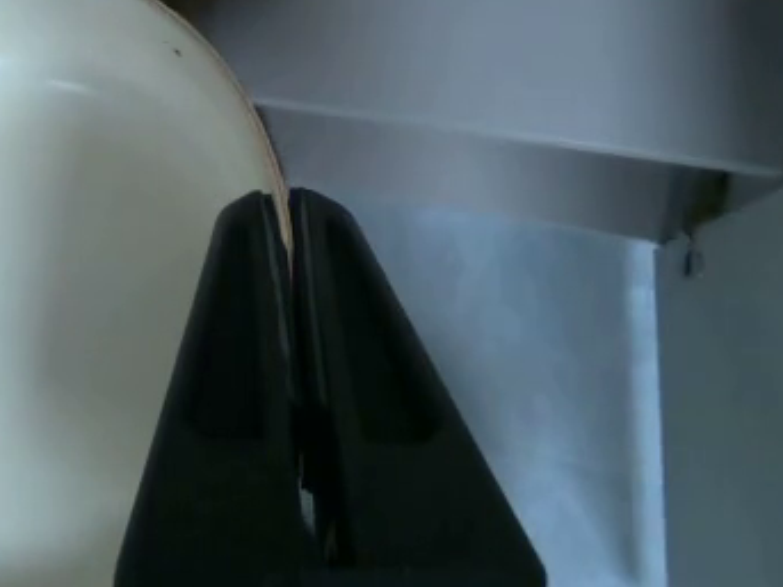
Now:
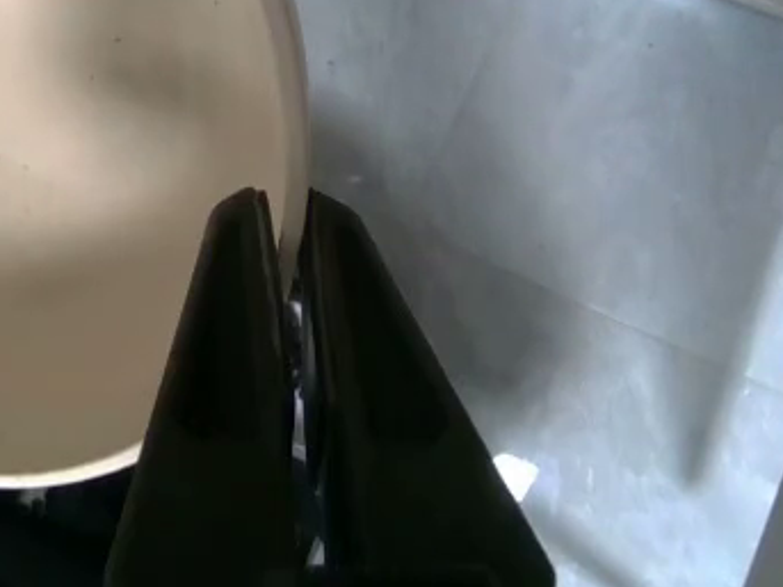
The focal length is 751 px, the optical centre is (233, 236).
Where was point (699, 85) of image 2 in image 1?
[541, 274]
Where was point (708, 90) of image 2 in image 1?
[548, 276]
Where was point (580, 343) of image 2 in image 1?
[516, 479]
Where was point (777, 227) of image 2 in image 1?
[625, 364]
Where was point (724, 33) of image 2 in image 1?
[543, 237]
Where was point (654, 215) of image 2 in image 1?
[538, 371]
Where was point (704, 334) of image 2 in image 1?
[603, 455]
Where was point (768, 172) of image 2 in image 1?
[605, 326]
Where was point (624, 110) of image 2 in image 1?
[496, 300]
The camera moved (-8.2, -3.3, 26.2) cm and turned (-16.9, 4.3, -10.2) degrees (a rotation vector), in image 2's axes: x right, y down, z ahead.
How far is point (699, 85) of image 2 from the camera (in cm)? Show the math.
In image 1: (541, 274)
Lens distortion: small
Corrected for the turn = (541, 274) rotated by (16.9, -4.3, 10.2) degrees = (490, 101)
Parallax in x = 490 - 699 = -209 px
Pixels from centre = 490 - 233 = 257 px
Depth = (focal length * move right - pixels from centre * move ahead) / parallax = (751 * (-8.2) - 257 * 26.2) / (-209) = (-6158.2 - 6733.4) / (-209) = -12891.6 / (-209) = 61.7 cm
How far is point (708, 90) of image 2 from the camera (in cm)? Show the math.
In image 1: (548, 276)
Lens distortion: small
Corrected for the turn = (548, 276) rotated by (16.9, -4.3, 10.2) degrees = (496, 105)
Parallax in x = 496 - 708 = -212 px
Pixels from centre = 496 - 233 = 263 px
Depth = (focal length * move right - pixels from centre * move ahead) / parallax = (751 * (-8.2) - 263 * 26.2) / (-212) = (-6158.2 - 6890.6) / (-212) = -13048.8 / (-212) = 61.6 cm
